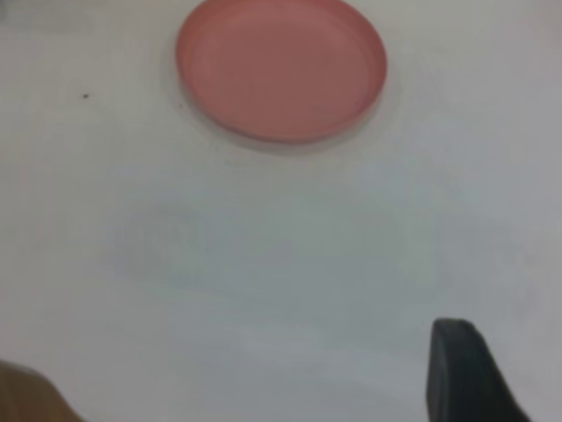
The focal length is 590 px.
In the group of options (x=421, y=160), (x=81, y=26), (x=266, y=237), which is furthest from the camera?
(x=81, y=26)

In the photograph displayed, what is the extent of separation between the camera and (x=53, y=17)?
0.59 m

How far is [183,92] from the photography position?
55.9cm

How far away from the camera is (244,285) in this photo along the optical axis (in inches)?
18.07

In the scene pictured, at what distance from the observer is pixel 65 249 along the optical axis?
1.523 ft

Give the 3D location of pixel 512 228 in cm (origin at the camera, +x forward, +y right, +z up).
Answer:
(50.7, 19.9, -1.5)

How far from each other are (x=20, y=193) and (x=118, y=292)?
123mm

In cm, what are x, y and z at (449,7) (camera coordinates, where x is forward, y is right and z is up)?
(65.3, 18.5, 22.4)

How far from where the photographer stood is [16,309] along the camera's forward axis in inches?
17.17

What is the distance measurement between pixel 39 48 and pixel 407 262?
15.70 inches

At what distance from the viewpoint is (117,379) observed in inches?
16.35

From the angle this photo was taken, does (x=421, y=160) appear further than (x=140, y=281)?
Yes

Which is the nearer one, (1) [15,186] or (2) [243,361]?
(2) [243,361]

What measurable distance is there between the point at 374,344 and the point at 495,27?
393 mm

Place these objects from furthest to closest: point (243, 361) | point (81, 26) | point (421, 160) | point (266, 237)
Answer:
point (81, 26)
point (421, 160)
point (266, 237)
point (243, 361)

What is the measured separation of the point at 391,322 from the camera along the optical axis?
0.45 metres

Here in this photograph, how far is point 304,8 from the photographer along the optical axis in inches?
24.63

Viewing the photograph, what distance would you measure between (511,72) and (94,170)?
420mm

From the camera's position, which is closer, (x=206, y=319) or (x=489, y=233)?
(x=206, y=319)

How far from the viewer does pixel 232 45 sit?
1.939 ft

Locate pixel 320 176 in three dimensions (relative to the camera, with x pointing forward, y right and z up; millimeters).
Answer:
(520, 35, 31)

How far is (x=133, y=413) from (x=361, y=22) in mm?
432

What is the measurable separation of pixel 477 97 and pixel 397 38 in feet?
0.35
